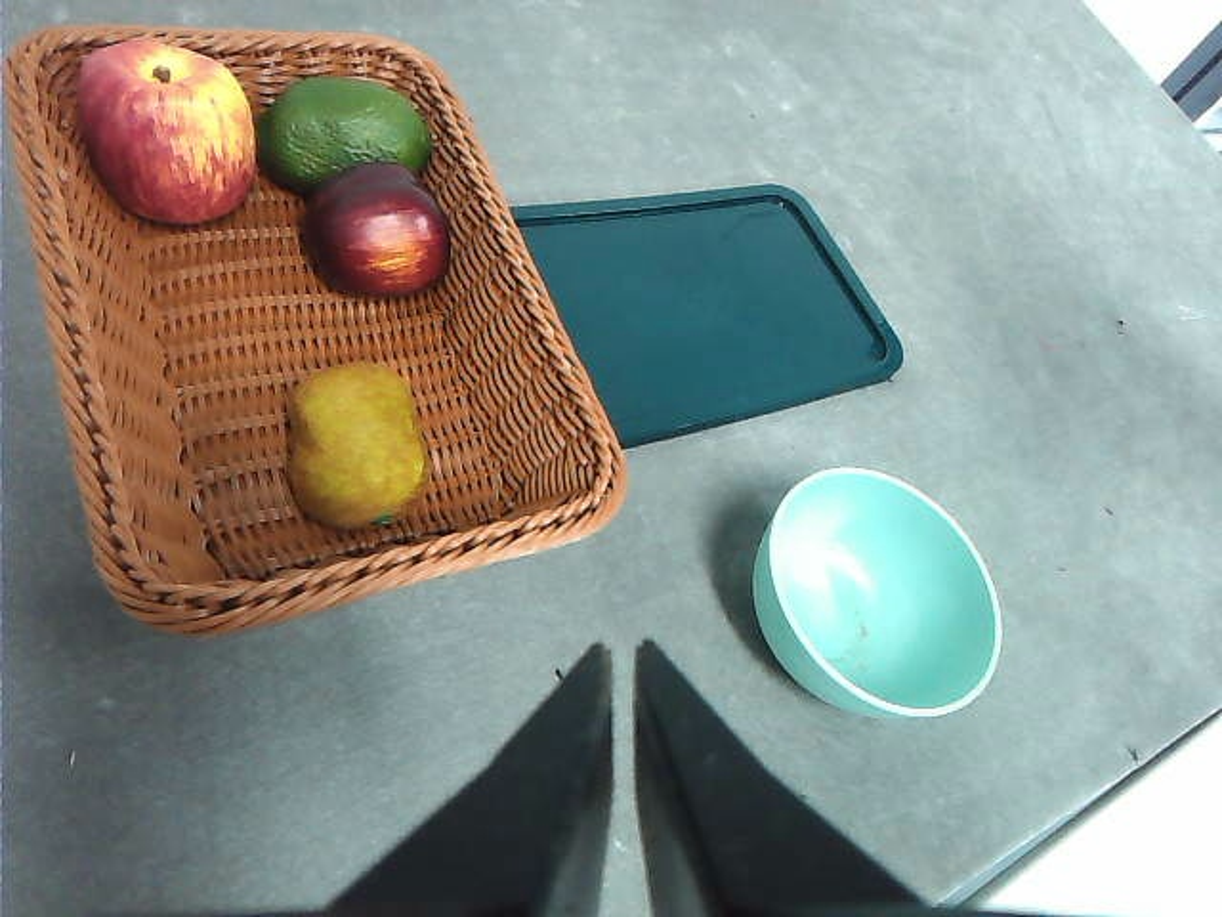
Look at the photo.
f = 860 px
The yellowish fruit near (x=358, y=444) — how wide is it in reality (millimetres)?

It's about 51 millimetres across.

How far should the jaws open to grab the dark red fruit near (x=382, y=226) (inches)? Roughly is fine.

I'd put it at 3 inches.

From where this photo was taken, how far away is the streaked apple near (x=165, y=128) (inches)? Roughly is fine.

The depth is 14 inches.

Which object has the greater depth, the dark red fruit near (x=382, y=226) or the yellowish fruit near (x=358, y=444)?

It would be the dark red fruit.

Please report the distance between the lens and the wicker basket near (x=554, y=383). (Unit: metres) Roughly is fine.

The wicker basket near (x=554, y=383) sits about 0.39 metres away.

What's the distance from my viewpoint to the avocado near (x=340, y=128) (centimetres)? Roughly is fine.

Close to 41 centimetres.

